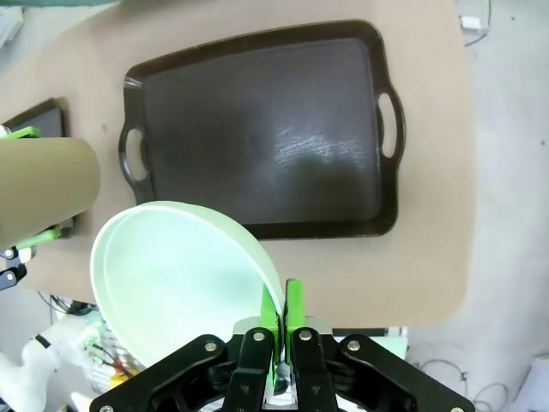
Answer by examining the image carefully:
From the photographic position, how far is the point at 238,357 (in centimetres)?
9.8

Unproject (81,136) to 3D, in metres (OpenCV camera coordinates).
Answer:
(-0.370, -0.144, 0.502)

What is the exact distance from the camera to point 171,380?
83 millimetres

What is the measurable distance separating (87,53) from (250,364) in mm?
617

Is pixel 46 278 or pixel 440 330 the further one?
pixel 440 330

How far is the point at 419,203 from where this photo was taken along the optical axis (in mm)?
403

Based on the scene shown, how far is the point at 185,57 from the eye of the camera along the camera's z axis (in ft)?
1.345

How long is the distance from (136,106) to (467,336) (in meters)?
1.745

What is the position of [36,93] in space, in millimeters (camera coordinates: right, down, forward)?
(-528, -264, 507)

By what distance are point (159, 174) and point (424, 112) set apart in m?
0.407

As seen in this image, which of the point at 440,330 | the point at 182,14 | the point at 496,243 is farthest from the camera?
the point at 440,330

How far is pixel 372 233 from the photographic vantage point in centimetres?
41.1

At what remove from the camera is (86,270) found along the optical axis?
57.7 cm

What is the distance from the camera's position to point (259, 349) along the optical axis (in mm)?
97

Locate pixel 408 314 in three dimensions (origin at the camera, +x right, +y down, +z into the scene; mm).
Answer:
(210, 161, 443)

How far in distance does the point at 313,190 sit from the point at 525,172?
1302 millimetres

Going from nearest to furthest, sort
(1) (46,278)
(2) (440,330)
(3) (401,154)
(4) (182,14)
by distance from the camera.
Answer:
(3) (401,154)
(4) (182,14)
(1) (46,278)
(2) (440,330)

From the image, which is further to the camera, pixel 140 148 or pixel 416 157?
pixel 140 148

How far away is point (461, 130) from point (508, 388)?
202.0cm

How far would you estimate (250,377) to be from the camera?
82mm

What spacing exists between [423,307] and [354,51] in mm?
392

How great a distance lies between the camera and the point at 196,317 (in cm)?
17.7

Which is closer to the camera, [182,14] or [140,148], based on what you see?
[182,14]
